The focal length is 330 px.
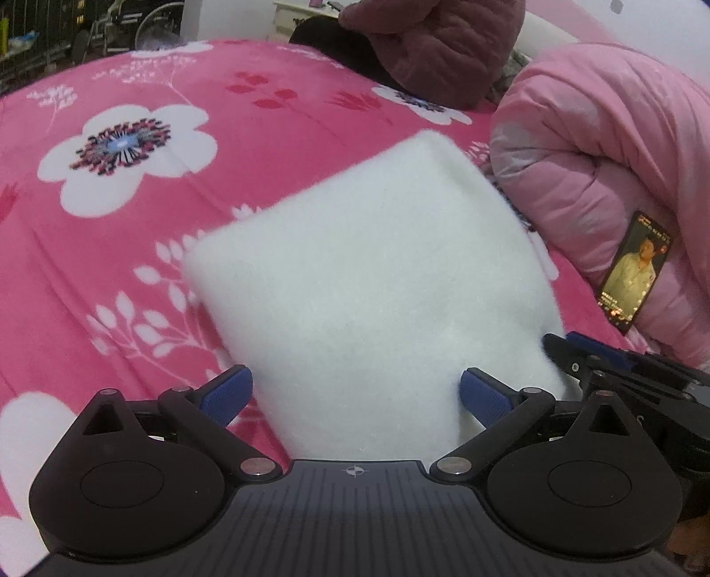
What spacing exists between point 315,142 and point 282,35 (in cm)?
134.2

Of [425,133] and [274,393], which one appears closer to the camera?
[274,393]

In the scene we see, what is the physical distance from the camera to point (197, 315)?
19.6 cm

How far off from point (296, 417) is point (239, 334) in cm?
4.7

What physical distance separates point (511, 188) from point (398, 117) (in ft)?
0.809

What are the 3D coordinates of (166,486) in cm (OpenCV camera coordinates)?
(-3.8, 3.8, 5.0)

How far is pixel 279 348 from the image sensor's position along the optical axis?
0.468 feet

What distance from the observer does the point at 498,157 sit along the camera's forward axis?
38.1 centimetres

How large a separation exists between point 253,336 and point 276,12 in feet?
5.692

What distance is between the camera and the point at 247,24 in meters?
1.174

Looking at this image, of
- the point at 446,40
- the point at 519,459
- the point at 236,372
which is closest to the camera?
the point at 519,459

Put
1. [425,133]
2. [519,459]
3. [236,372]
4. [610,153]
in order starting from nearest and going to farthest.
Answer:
1. [519,459]
2. [236,372]
3. [425,133]
4. [610,153]

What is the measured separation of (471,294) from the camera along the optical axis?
6.90 inches

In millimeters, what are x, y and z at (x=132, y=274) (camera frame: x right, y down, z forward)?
(-157, -13, 196)

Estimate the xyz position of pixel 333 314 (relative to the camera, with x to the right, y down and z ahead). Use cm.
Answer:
(-1.0, 1.0, 14.9)

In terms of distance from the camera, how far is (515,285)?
18.6cm

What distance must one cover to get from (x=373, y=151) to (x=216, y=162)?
0.653ft

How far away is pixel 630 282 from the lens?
326mm

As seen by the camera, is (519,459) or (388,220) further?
(388,220)

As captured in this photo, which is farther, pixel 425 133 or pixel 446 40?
pixel 446 40

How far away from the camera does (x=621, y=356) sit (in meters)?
0.155

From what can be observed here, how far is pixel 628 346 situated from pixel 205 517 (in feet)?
1.554

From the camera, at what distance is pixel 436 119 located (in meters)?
0.570
